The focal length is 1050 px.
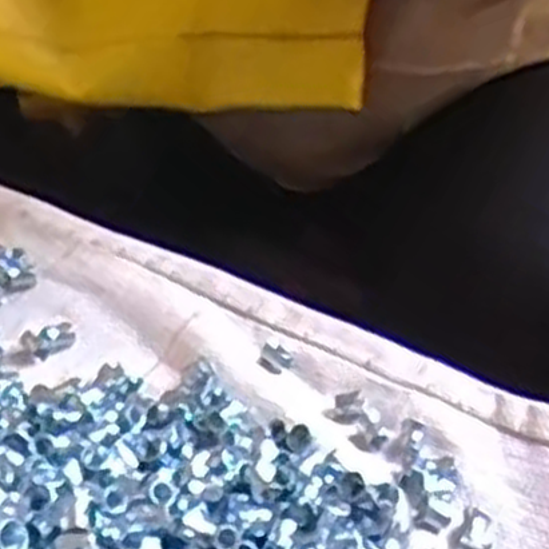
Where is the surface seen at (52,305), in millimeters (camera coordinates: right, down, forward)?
(-104, 15, 507)

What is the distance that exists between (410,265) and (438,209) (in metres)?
0.06

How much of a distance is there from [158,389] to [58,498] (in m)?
0.10

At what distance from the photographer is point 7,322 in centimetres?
49.7

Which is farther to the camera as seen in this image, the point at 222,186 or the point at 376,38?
the point at 222,186

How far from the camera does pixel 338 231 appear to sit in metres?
0.78

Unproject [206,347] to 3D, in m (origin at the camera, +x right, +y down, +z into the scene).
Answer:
(-0.030, 0.033, 0.475)

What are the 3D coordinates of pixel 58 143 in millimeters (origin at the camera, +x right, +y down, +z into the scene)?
(-153, -93, 763)

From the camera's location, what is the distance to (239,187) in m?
0.77

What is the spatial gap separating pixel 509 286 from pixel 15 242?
0.39 meters

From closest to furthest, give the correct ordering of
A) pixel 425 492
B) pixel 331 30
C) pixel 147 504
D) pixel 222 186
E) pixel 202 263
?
pixel 147 504, pixel 425 492, pixel 202 263, pixel 331 30, pixel 222 186

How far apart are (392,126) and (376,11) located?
78 mm

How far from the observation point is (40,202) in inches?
22.38

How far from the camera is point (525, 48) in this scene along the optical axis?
643 millimetres

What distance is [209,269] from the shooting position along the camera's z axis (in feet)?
1.70

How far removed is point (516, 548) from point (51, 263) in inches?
10.53

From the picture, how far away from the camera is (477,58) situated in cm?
64.7

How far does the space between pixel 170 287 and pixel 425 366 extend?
0.13m

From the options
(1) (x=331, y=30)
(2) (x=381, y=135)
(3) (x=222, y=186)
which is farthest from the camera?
(3) (x=222, y=186)

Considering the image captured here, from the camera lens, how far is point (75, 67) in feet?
2.01

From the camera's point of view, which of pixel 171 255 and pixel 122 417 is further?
pixel 171 255

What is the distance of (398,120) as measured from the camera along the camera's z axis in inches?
26.17

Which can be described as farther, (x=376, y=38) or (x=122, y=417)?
(x=376, y=38)
